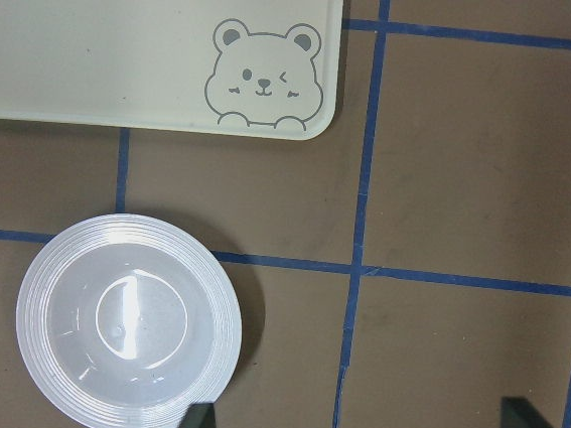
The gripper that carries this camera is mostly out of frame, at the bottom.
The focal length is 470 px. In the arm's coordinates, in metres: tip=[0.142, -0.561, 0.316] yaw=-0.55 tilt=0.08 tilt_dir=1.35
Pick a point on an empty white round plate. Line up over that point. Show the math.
Empty white round plate: pixel (128, 321)
Where the gripper would land: (341, 286)
Gap right in the image ≈ -0.220 m
Gap up in the image ≈ -0.033 m
Image right, in the arm's axes = (cos(yaw), sin(yaw)) = (cos(-0.55), sin(-0.55)) = (0.853, -0.523)
Image up, in the arm's axes = (-sin(yaw), cos(yaw)) = (0.523, 0.853)
Move = gap right · image right + gap up · image up = -0.220 · (0.853, -0.523) + (-0.033) · (0.523, 0.853) = (-0.205, 0.087) m
New position = tip + move = (0.142, -0.561) + (-0.205, 0.087) = (-0.063, -0.474) m
Length of the move = √((-0.205)² + 0.087²) = 0.223 m
Lined up before the move (within 0.02 m)? 0.223 ≥ 0.02, so no
